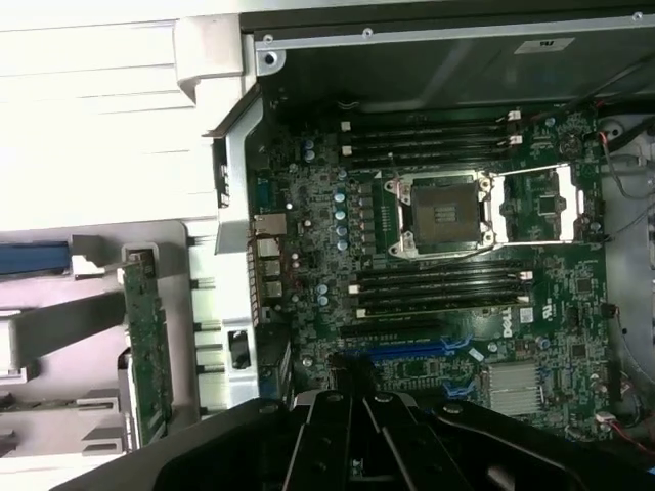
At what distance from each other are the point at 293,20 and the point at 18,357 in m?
0.239

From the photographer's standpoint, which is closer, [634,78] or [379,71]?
[379,71]

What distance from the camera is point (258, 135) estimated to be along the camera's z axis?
23.9 centimetres

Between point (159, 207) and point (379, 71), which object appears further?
point (159, 207)

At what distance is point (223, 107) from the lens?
0.203 m

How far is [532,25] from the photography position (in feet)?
0.668

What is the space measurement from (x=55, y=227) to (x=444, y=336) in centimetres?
36.8

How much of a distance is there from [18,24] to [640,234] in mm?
606

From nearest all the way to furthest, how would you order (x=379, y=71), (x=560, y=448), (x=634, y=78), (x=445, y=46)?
(x=560, y=448), (x=445, y=46), (x=379, y=71), (x=634, y=78)

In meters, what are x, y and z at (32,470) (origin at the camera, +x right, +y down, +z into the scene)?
(-0.276, 0.206, 0.375)

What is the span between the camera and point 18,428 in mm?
367

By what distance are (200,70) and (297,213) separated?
0.167 metres

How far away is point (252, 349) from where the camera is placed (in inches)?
8.06

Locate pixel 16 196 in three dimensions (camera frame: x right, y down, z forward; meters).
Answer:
(-0.286, -0.050, 0.368)

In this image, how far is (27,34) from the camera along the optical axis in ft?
1.197

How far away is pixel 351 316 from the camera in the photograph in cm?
35.4

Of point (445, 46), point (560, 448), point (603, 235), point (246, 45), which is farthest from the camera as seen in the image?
point (603, 235)

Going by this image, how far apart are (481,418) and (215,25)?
0.205m

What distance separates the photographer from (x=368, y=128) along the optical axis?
348mm

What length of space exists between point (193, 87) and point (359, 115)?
17.1cm

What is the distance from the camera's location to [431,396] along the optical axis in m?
0.357

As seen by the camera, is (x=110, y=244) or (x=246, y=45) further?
(x=110, y=244)

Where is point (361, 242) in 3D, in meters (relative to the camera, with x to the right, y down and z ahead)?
(0.031, -0.007, 0.352)
